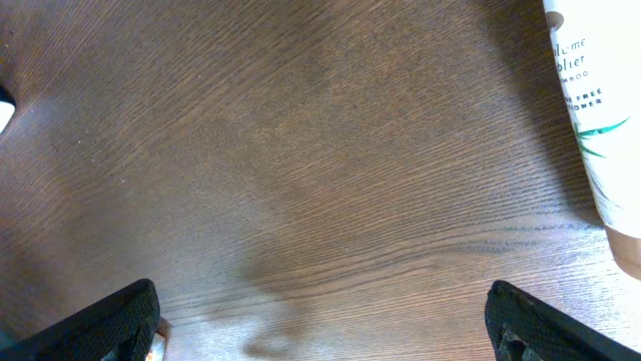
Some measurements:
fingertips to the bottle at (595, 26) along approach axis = 60 mm
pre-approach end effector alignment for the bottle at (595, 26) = 102 mm to the right and 73 mm up
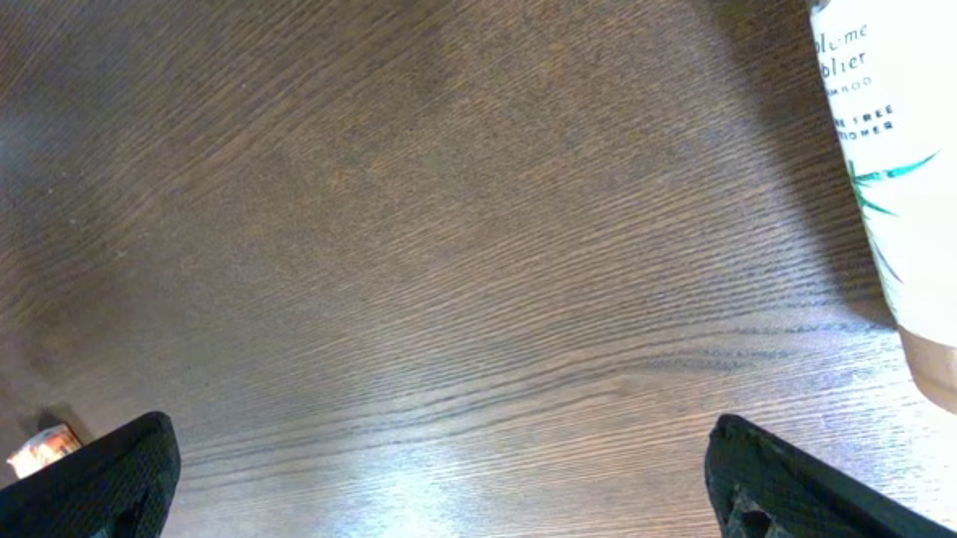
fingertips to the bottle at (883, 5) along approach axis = 60 mm
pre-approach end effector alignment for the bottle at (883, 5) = 102 mm to the right and 73 mm up
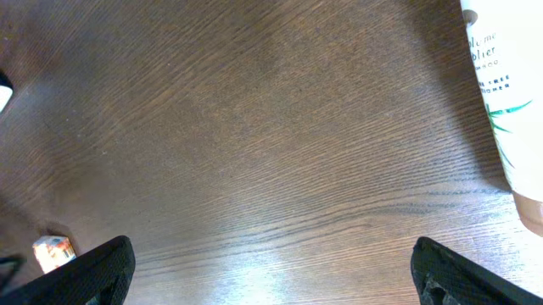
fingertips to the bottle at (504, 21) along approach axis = 60 mm
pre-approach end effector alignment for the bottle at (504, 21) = 101 mm to the right and 73 mm up
